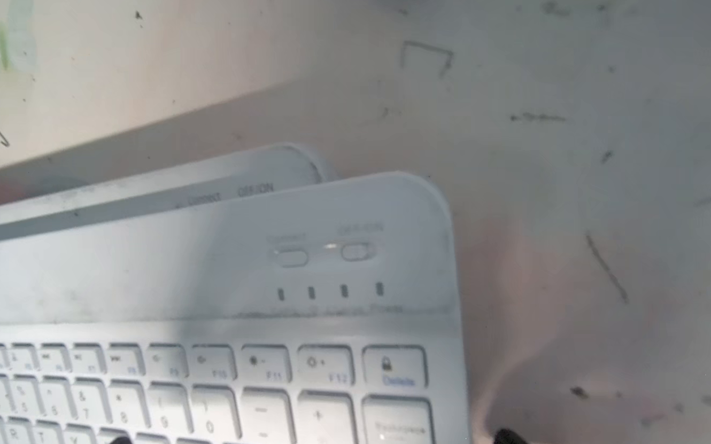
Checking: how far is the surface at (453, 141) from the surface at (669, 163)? As the crow flies, the surface at (453, 141) to the surface at (669, 163) is 2 inches.
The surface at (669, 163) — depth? The estimated depth of the surface at (669, 163) from the camera is 4 inches.
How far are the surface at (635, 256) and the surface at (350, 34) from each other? The distance from the surface at (635, 256) to the surface at (350, 34) is 3 inches.
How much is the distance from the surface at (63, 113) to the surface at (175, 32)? The surface at (63, 113) and the surface at (175, 32) are 2 inches apart.
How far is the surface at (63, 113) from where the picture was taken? In this image, the depth of the surface at (63, 113) is roughly 5 inches.
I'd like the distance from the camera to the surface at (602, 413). The camera depth at the surface at (602, 413) is 4 inches.
